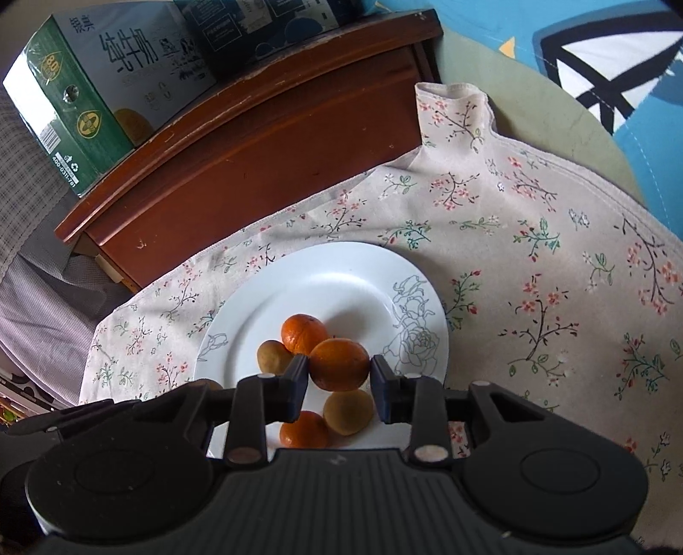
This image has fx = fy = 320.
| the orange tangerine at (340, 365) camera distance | 133 mm |
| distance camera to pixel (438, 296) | 221 mm |
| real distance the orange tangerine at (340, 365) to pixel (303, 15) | 469 mm |
